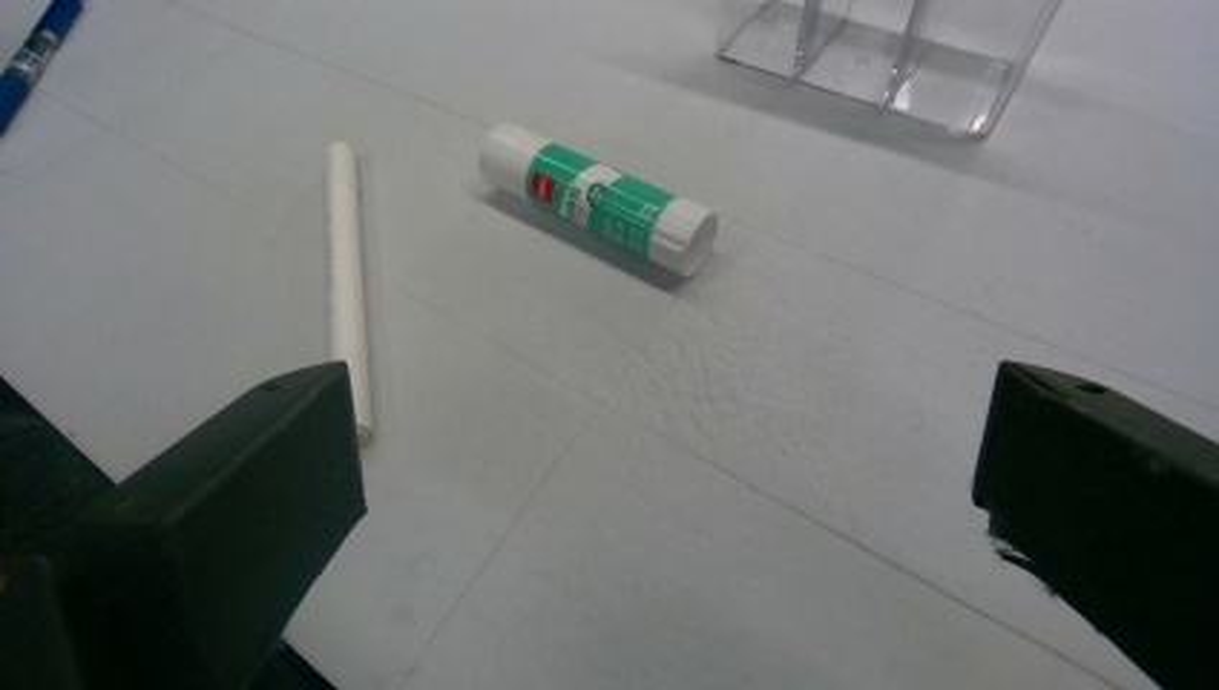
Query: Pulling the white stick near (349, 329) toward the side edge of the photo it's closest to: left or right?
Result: left
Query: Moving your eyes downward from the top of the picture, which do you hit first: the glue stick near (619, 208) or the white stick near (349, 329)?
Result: the glue stick
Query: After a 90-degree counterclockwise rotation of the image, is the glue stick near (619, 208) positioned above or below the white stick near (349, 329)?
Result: above
